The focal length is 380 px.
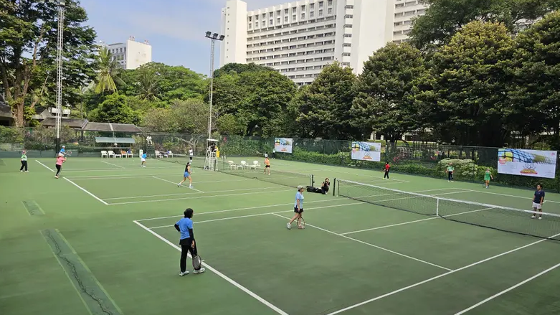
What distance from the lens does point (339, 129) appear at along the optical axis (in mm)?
53920

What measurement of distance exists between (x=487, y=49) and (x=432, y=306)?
3556 cm

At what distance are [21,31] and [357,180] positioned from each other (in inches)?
1722

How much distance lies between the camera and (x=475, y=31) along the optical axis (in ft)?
124

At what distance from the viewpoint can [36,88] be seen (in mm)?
52658

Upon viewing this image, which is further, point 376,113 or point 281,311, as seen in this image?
point 376,113

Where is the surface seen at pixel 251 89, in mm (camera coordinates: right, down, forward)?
(-5055, -11999, 66487)

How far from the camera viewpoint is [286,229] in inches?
566

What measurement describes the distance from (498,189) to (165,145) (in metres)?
39.1

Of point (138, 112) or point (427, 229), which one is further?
point (138, 112)

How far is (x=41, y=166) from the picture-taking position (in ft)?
111

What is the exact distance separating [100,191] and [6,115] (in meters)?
43.6

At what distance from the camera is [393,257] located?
452 inches

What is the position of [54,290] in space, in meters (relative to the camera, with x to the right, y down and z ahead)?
(-4.91, 2.89, 8.22)

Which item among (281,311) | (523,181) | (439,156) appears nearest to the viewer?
(281,311)

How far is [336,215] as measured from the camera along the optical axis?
56.8ft

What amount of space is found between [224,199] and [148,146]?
35.5 meters

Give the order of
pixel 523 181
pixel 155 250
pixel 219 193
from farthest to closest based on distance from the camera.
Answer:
pixel 523 181, pixel 219 193, pixel 155 250

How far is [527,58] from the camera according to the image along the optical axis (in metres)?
33.5

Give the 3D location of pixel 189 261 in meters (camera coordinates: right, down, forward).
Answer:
(-2.52, 2.89, 10.50)

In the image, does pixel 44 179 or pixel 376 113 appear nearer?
pixel 44 179

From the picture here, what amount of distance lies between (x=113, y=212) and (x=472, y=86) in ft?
111

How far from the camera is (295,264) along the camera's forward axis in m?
10.5
